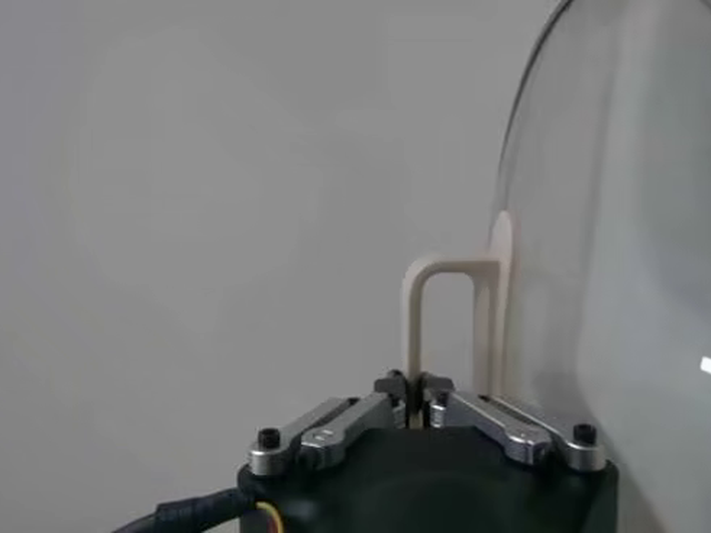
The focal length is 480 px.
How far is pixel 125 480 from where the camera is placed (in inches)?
28.45

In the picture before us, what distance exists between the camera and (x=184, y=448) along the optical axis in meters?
0.70

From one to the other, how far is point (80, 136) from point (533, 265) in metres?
0.59

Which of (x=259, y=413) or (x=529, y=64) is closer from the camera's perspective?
(x=529, y=64)

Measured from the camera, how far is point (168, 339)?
0.66 meters

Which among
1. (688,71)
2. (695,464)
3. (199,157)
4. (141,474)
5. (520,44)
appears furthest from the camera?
(141,474)

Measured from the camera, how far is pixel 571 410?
0.58 metres

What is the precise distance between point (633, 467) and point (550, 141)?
13.72 inches

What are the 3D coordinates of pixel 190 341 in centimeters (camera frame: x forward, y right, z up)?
(65.8, -22.2, -10.1)

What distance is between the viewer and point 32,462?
0.74 metres

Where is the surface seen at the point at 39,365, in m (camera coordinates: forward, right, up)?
(0.705, -0.450, -0.142)

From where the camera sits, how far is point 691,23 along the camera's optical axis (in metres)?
0.35

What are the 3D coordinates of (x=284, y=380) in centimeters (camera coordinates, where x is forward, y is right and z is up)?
(64.7, -9.5, -15.3)

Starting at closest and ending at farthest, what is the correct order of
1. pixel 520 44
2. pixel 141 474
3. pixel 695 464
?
pixel 695 464 → pixel 520 44 → pixel 141 474

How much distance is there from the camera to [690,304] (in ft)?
1.09

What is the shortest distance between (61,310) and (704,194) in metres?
0.76

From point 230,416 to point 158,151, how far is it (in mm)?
365

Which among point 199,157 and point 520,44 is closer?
point 520,44

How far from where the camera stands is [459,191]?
56.1 cm

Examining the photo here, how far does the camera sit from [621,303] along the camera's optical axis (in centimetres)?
44.4

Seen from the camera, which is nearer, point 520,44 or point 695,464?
point 695,464

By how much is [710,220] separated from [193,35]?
56.1cm

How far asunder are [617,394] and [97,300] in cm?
64.9
